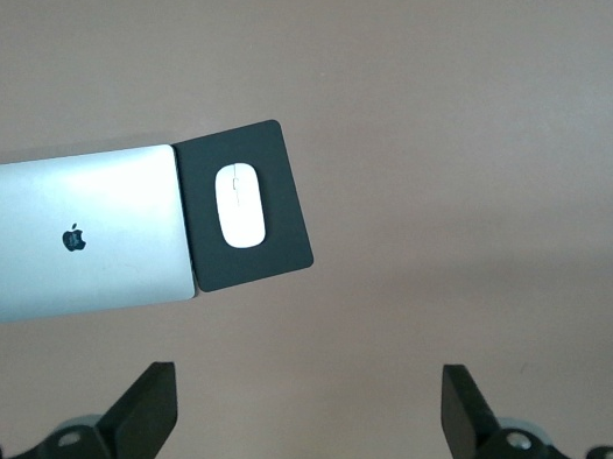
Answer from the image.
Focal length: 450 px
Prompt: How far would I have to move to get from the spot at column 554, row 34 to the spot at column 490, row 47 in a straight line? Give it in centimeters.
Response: 9 centimetres

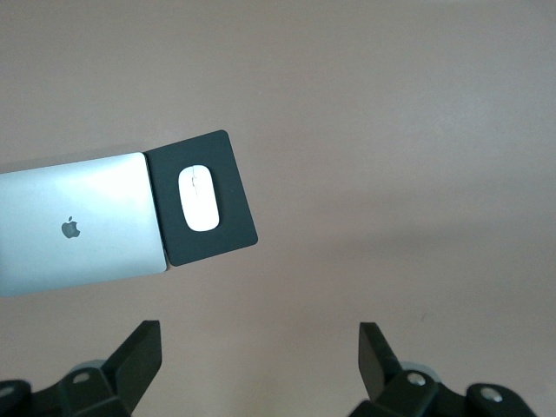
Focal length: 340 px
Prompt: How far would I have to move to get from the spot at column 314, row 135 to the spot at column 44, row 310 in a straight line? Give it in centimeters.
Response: 57 centimetres

